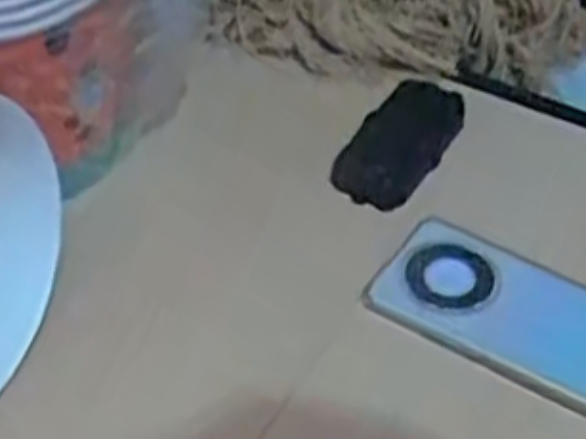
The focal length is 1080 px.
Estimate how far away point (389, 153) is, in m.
0.683
